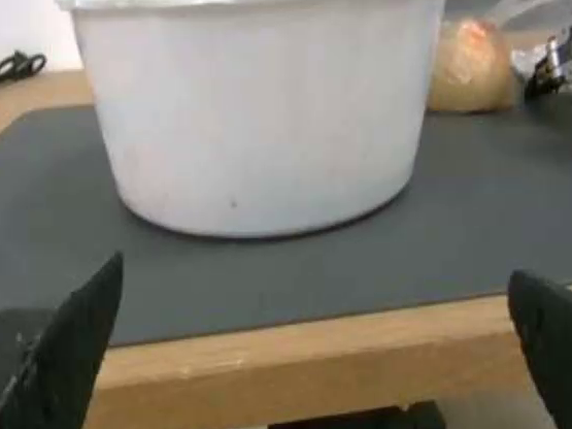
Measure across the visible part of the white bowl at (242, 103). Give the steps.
Real size ≈ 18.5 cm
Endpoints: (98, 114), (427, 91)
Size in the image = √((427 - 98)² + (114 - 91)²) = 330 px
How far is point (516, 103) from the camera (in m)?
0.454
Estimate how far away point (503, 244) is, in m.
0.263
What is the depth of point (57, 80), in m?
0.708
